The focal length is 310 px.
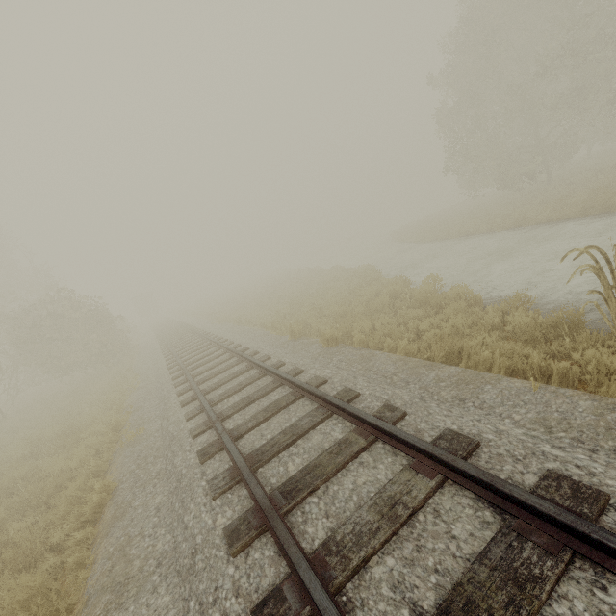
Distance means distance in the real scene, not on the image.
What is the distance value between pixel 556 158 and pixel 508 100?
819cm

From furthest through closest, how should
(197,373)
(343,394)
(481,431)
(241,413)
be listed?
(197,373) → (241,413) → (343,394) → (481,431)

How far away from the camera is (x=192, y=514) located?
381 centimetres

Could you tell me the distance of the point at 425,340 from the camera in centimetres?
669

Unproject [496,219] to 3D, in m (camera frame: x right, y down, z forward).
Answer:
(10.55, -4.94, 17.27)

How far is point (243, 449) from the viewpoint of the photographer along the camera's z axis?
15.5 feet

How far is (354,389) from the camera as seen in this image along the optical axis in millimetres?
5152

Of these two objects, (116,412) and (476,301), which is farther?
(116,412)

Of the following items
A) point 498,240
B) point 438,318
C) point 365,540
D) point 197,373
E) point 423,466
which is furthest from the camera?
point 498,240

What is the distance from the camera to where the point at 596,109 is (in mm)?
26516

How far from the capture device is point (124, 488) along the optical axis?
17.2ft

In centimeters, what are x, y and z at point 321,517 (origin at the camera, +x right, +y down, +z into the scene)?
(14, 207, 305)

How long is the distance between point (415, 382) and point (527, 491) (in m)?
2.62

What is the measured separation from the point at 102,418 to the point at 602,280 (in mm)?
12807

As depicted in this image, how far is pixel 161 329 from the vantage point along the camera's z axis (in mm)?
28656

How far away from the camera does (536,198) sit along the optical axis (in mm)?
19641

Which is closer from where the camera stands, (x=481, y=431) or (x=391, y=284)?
(x=481, y=431)

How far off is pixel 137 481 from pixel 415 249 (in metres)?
21.0

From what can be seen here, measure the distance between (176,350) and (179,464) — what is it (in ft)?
34.6

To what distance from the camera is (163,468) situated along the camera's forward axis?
5367 mm

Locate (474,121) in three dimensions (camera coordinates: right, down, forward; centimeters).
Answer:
(1135, -1273, 2105)

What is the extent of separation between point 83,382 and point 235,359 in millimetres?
13171

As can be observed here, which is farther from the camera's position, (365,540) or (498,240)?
(498,240)
